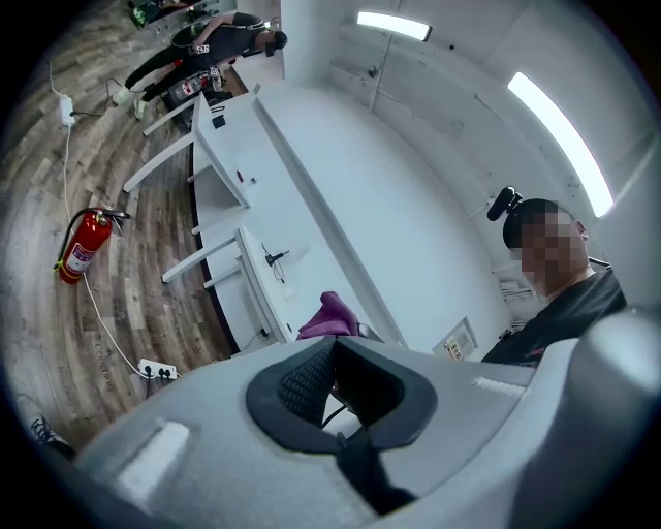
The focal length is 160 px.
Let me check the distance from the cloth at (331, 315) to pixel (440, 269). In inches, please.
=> 67.7in
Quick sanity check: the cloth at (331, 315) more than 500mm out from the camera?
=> No
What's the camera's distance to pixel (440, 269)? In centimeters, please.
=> 149.7cm
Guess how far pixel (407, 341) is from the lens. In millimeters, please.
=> 1308mm
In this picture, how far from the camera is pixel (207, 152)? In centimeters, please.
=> 77.4cm
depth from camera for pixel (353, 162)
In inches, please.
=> 66.0in
